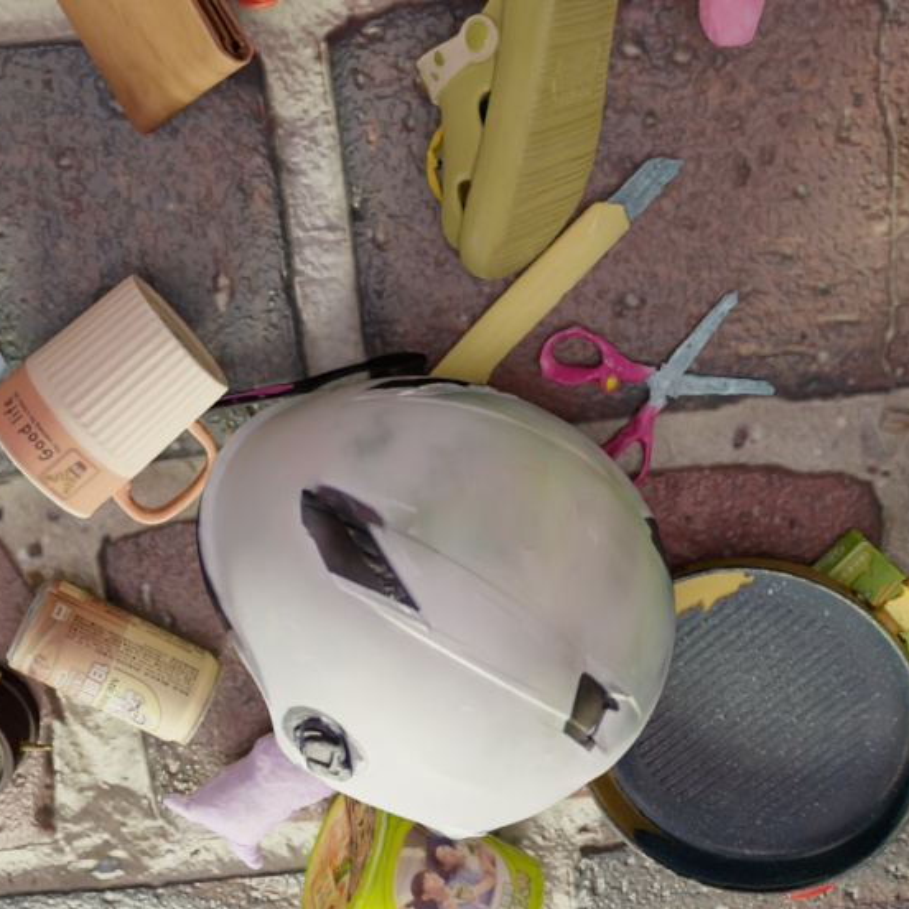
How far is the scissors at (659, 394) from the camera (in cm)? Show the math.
Opposite edges: (538, 358), (772, 393)
True size parallel to the image plane ≈ 13.1 cm
Size in the image = √((772 - 538)² + (393 - 358)²) = 237 px
Focal length ≈ 1510 px
Distance = focal length · true size / size in the image = 1510 · 13.1 / 237 = 83.5 cm
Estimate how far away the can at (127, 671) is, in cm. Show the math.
Opposite edges: (23, 618), (208, 708)
True size parallel to the image plane ≈ 12.0 cm
Size in the image = √((208 - 23)² + (708 - 618)²) = 206 px
Distance = focal length · true size / size in the image = 1510 · 12.0 / 206 = 88.0 cm
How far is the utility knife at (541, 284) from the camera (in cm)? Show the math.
Opposite edges: (662, 157), (453, 380)
True size parallel to the image plane ≈ 16.4 cm
Size in the image = √((662 - 453)² + (380 - 157)²) = 306 px
Distance = focal length · true size / size in the image = 1510 · 16.4 / 306 = 80.9 cm
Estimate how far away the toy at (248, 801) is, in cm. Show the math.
Opposite edges: (187, 820), (272, 735)
True size parallel to the image plane ≈ 7.4 cm
Size in the image = √((272 - 187)² + (820 - 735)²) = 120 px
Distance = focal length · true size / size in the image = 1510 · 7.4 / 120 = 93.1 cm
